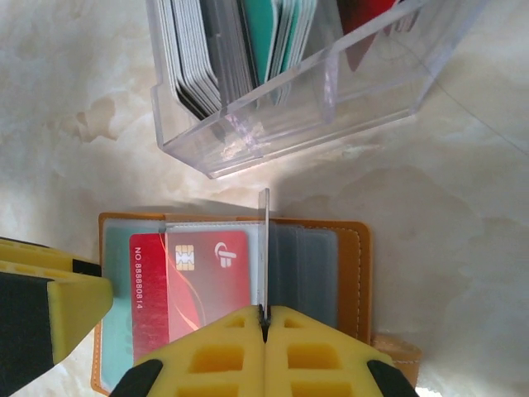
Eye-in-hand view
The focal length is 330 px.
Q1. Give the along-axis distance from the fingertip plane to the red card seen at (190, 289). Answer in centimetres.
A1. 4.1

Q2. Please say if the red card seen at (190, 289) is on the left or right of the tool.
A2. left

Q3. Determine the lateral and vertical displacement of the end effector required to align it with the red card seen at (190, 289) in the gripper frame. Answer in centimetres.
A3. 3.3 to the left; 2.3 down

